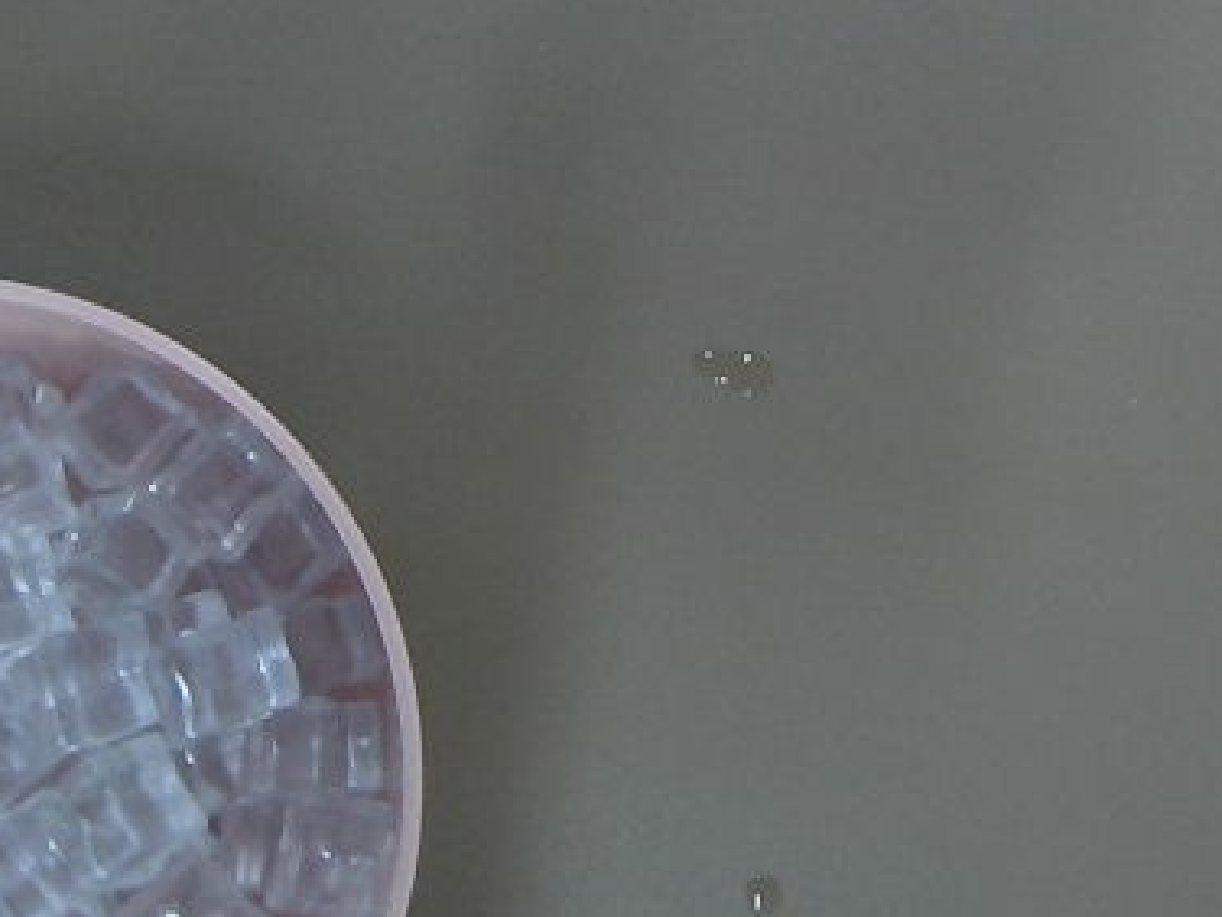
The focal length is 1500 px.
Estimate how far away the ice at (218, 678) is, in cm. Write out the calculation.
Real size ≈ 2.8 cm
Endpoints: (159, 697), (289, 657)
Size in pixels = √((289 - 159)² + (697 - 657)²) = 136 px
Distance from the camera = focal length × real size / size in pixels = 1500 × 2.8 / 136 = 30.9 cm
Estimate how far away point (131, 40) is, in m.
0.398
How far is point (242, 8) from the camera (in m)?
0.401
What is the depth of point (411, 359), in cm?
39.4
